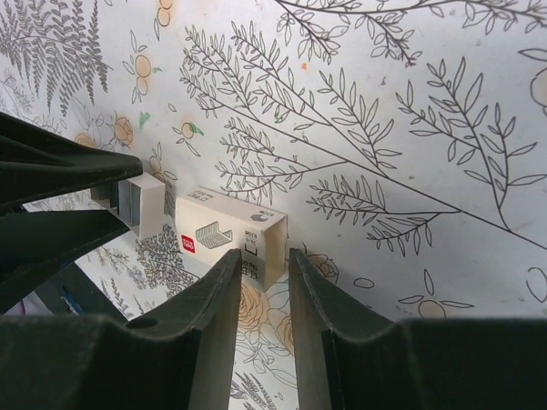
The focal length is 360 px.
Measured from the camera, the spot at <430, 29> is 10.2 centimetres away.
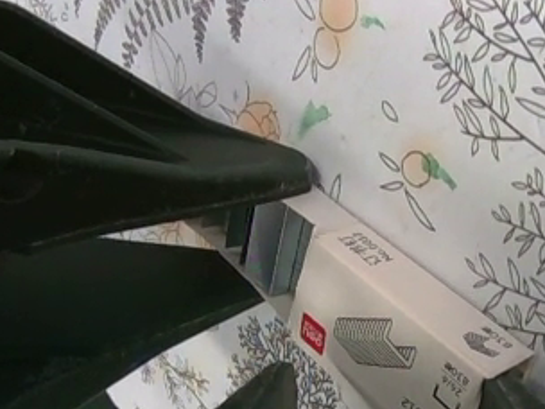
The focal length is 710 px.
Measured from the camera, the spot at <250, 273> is 18.7 centimetres away.
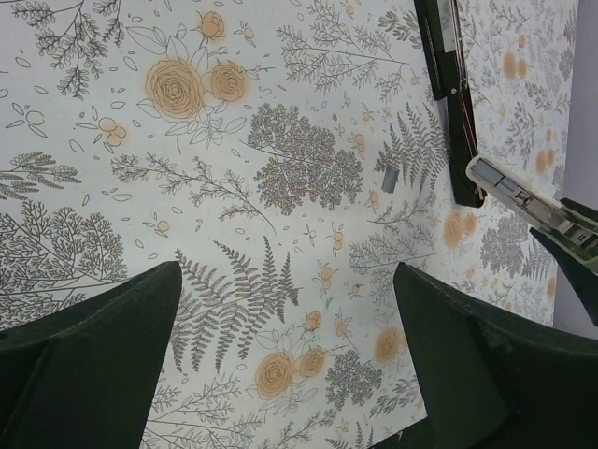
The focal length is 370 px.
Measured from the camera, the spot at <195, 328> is 26.8 centimetres away.
